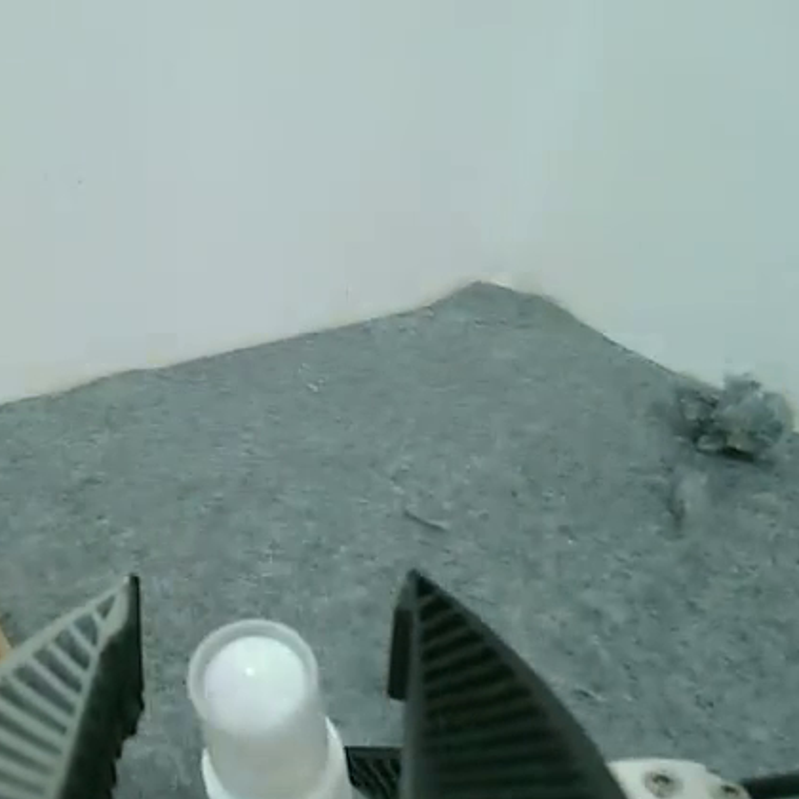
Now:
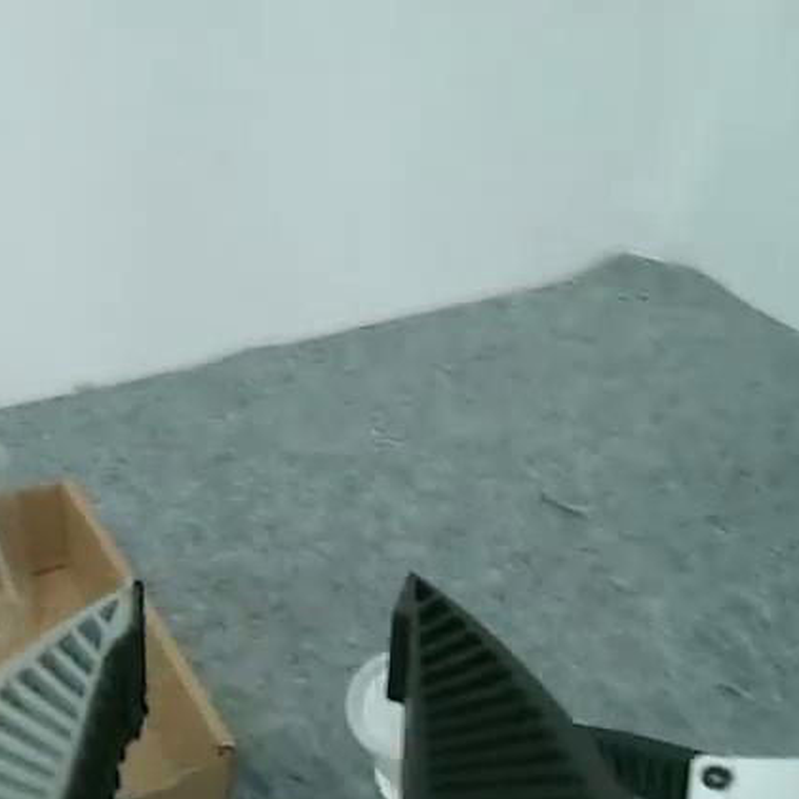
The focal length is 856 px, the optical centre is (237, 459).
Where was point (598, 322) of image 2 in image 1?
[456, 345]
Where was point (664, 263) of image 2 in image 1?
[516, 290]
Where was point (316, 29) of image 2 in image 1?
[175, 51]
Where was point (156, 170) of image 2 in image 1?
[13, 186]
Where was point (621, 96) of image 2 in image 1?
[471, 131]
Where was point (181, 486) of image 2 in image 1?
[43, 511]
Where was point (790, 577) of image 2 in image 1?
[636, 582]
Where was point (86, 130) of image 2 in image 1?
out of view
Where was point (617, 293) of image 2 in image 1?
[473, 318]
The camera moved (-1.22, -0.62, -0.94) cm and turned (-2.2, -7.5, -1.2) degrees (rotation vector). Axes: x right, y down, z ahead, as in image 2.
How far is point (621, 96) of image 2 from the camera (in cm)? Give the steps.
In image 1: (471, 131)
Lens distortion: small
Without the rotation = (471, 131) rotated by (2.2, 7.5, 1.2) degrees = (609, 83)
Disparity in y = 83 − 96 = -13 px
Pixels from centre = 83 − 459 = -376 px
Depth = (focal length × move down − pixels from centre × move ahead) / disparity = (856 × (-0.62) − (-376) × (-0.94)) / (-13) = (-530.72 − 353.44) / (-13) = -884.16 / (-13) = 68.0 cm
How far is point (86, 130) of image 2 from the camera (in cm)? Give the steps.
In image 1: out of view, so can't triangulate
Depth by eye ≈ 49.4 cm
